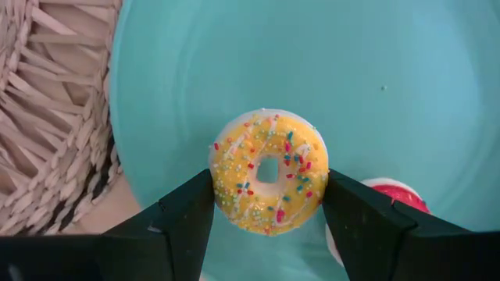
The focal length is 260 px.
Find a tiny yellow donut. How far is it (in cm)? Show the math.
Pixel: (268, 207)
Endpoints: (268, 109), (268, 235)
Size in pixels = 235 - 109 = 126 px
Physical size: about 4.7 cm
Distance = focal length * physical size / size in pixels = 260 * 4.7 / 126 = 9.7 cm
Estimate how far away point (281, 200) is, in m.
0.093
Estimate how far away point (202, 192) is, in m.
0.083
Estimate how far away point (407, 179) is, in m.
0.130
